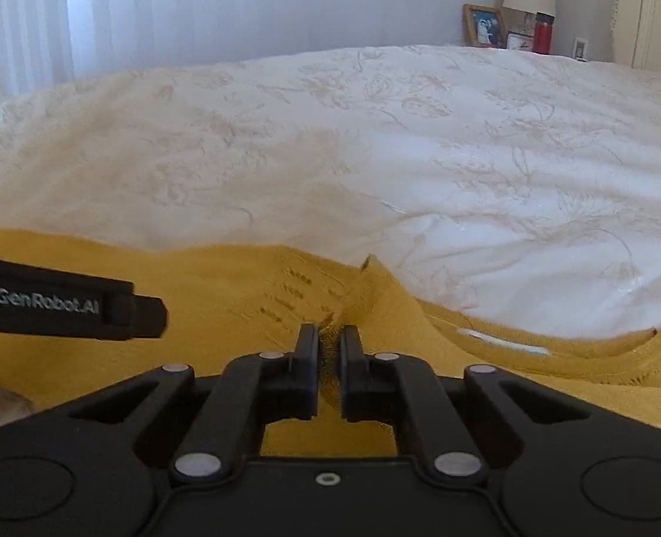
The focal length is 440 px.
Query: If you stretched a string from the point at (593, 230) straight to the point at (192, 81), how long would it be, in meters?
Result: 0.514
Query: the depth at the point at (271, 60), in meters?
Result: 0.624
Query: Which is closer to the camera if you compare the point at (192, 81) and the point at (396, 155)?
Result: point at (396, 155)
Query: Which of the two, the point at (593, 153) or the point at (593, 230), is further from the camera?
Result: point at (593, 153)
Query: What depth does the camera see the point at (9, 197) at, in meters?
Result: 0.333
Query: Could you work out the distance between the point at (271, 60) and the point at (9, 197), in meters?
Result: 0.445
